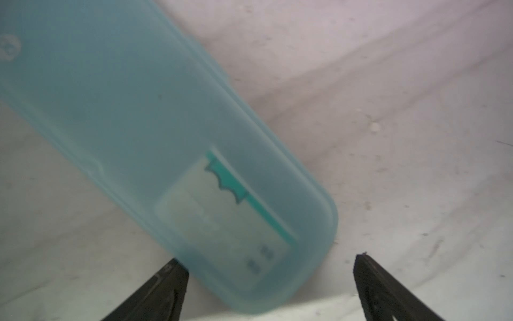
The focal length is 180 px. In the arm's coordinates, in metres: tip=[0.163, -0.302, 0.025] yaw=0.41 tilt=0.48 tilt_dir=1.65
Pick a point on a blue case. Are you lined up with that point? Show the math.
Blue case: at (120, 89)
Where the gripper would land: (261, 255)
Offset right in the image ≈ -0.071 m
Offset up in the image ≈ 0.084 m
Image right, in the arm's axes = (cos(yaw), sin(yaw)) = (cos(0.41), sin(0.41)) = (0.917, 0.399)
Image up, in the arm's axes = (-sin(yaw), cos(yaw)) = (-0.399, 0.917)
Move = offset right * image right + offset up * image up = -0.071 * (0.917, 0.399) + 0.084 * (-0.399, 0.917) = (-0.099, 0.049) m
Goal = tip + move = (0.163, -0.302) + (-0.099, 0.049) = (0.064, -0.253) m
Distance to move = sqrt((-0.099)^2 + 0.049^2) = 0.110 m
Lined up (within 0.02 m)? 0.110 >= 0.02, so no
